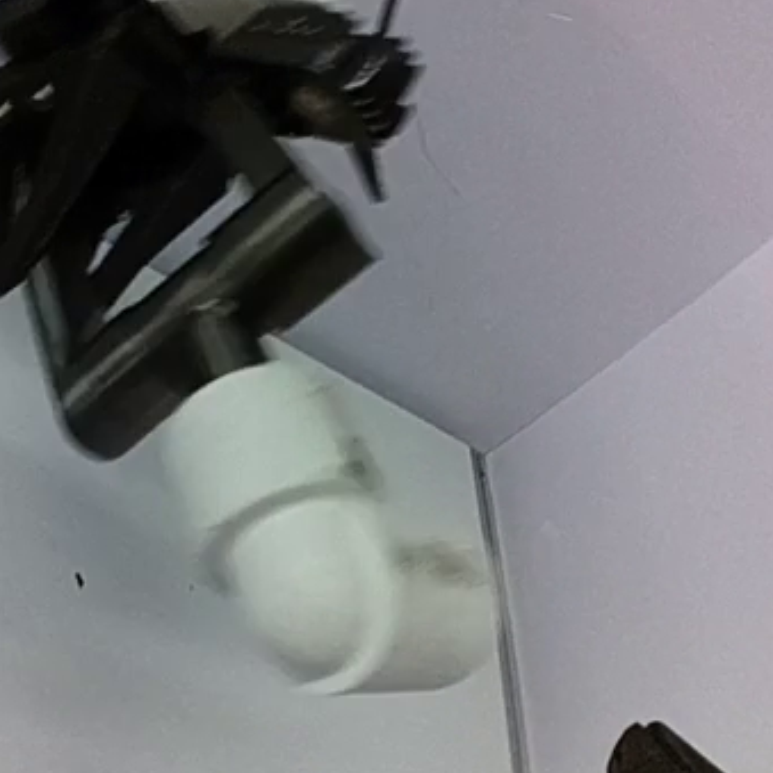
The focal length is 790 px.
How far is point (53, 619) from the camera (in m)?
0.510
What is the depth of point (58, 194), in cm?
20.9
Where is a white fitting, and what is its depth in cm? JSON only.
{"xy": [354, 607], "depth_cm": 12.0}
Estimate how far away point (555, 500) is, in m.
0.905
